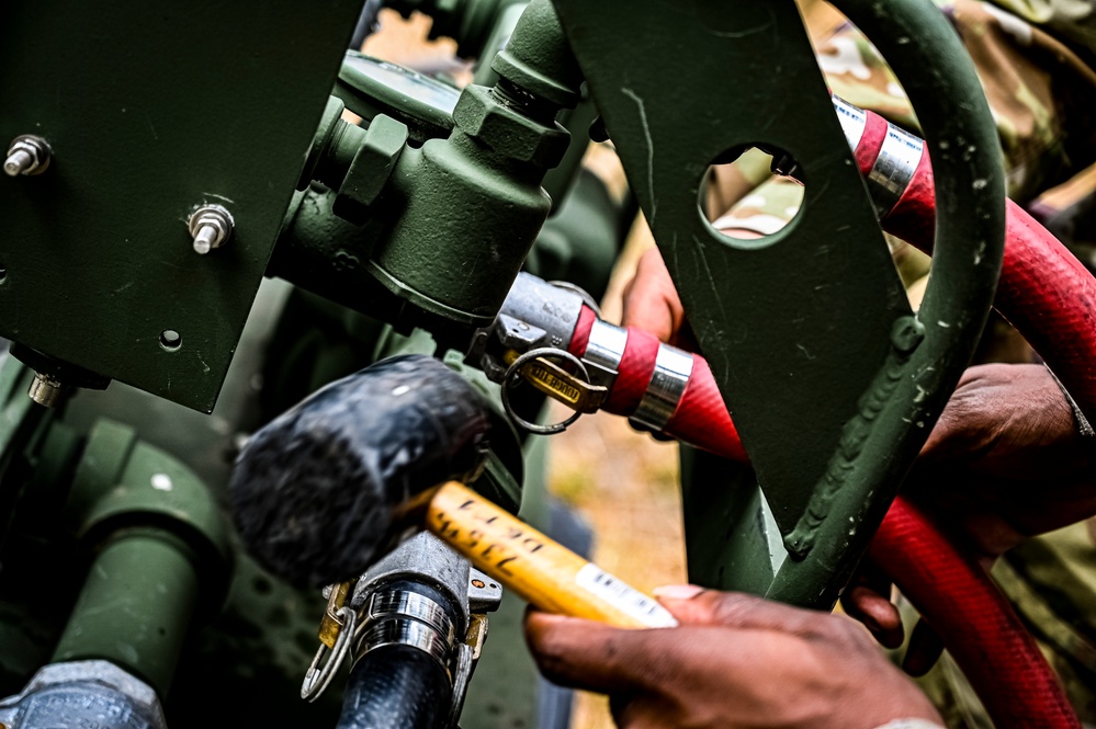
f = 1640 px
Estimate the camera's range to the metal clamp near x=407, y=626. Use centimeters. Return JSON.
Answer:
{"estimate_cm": 86.3}
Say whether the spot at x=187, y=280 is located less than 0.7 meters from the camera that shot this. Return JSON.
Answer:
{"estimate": false}
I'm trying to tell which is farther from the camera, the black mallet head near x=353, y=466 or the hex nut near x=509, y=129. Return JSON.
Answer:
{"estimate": "hex nut"}
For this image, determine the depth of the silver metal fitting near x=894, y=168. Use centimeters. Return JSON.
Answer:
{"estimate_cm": 90.7}
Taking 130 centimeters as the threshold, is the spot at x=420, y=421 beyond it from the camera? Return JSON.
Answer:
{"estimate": false}
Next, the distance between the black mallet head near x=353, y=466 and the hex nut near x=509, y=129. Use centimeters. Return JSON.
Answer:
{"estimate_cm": 21.8}
